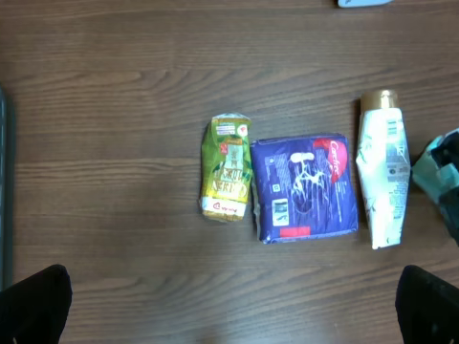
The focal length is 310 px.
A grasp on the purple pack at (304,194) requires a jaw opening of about 119 mm.
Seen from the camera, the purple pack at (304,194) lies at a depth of 378 mm.
